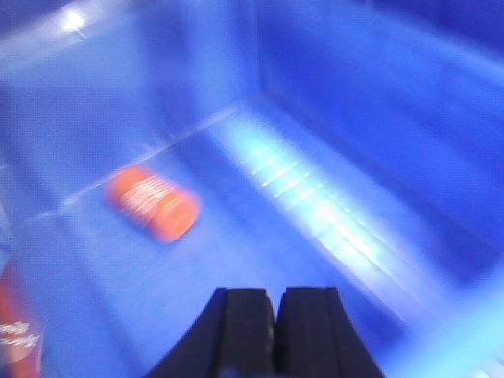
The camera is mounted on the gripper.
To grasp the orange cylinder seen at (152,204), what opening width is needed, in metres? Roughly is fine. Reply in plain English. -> The orange cylinder seen at (152,204) has a width of 0.05 metres.
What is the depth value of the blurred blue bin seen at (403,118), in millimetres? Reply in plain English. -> Along the camera's viewing axis, the blurred blue bin seen at (403,118) is 425 millimetres out.
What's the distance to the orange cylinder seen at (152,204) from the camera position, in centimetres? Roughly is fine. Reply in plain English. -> The orange cylinder seen at (152,204) appears at a camera distance of 47 centimetres.
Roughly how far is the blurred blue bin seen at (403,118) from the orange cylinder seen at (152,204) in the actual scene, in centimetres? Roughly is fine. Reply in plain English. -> Taking depth into account, the blurred blue bin seen at (403,118) and the orange cylinder seen at (152,204) are 25 centimetres apart.
